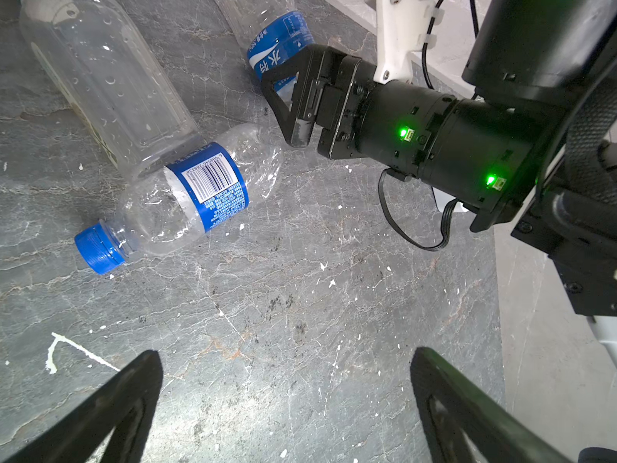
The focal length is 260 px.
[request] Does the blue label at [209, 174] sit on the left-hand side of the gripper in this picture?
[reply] yep
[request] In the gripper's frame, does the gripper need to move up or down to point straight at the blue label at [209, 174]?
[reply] up
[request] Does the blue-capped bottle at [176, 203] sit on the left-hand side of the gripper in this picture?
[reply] yep
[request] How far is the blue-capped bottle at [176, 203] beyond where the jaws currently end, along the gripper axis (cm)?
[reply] 10 cm
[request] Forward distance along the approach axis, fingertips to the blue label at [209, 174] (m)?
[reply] 0.12 m
